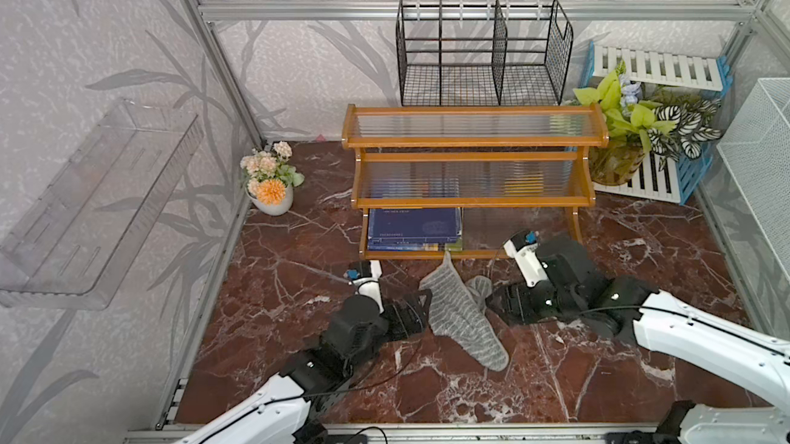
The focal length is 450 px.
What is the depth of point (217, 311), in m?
0.92
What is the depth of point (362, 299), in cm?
66.4
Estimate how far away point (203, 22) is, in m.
0.96
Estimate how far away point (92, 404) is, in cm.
71.8
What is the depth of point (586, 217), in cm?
107.6
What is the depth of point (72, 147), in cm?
67.2
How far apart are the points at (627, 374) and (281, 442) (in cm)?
61.3
